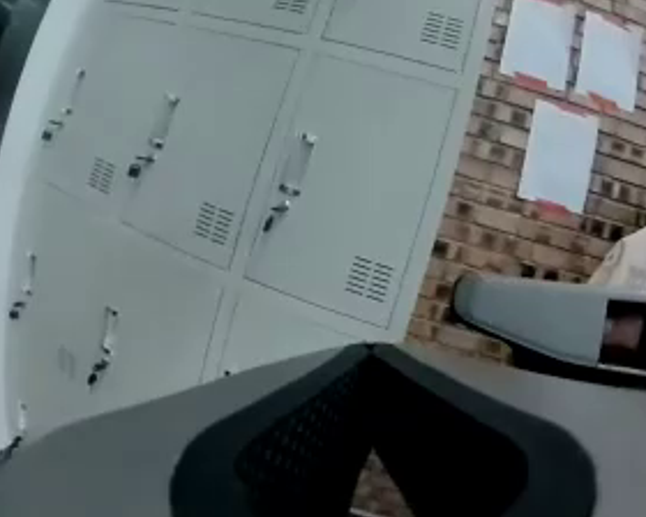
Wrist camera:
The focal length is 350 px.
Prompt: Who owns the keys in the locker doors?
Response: I can't tell from the photo who owns the keys.

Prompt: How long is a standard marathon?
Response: About 42.2 kilometres.

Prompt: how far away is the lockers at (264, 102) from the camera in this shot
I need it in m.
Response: The camera sees the lockers at (264, 102) at a depth of 0.58m.

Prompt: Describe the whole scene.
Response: A bank of light grey lockers with handles, keys and vent slots fills the left and middle of the tilted view. To the right is a brick-patterned wall with white sheets held up by red tape. Grey and black parts, probably belonging to the gripper, cover the bottom of the picture.

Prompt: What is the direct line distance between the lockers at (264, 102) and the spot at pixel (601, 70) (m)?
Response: Measured point to point, the lockers at (264, 102) and the spot at pixel (601, 70) are 1.03m apart.

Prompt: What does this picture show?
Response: It shows a tilted view of pale grey metal lockers beside a brick-patterned wall with sheets of paper taped to it, with grey and black equipment in the foreground.

